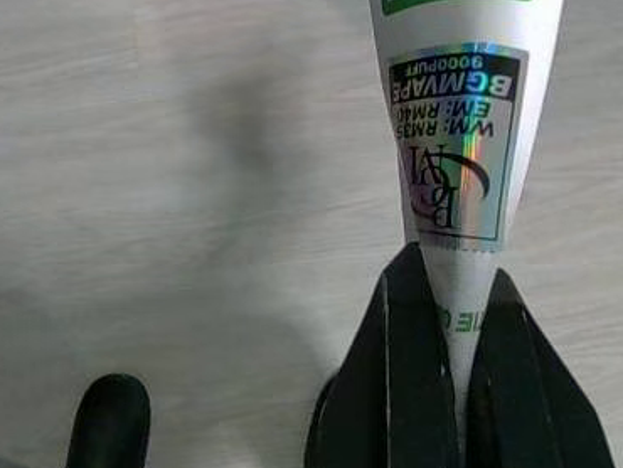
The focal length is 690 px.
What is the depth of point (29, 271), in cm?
69.1
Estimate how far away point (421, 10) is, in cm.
7.3
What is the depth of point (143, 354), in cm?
67.6
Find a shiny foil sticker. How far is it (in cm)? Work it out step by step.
Location: (453, 95)
Edges: (434, 242), (460, 44)
Apparent size = √((460 − 434)² + (242 − 44)²) = 200 px
Real size ≈ 2.2 cm
Depth = focal length × real size ÷ apparent size = 690 × 2.2 ÷ 200 = 7.6 cm
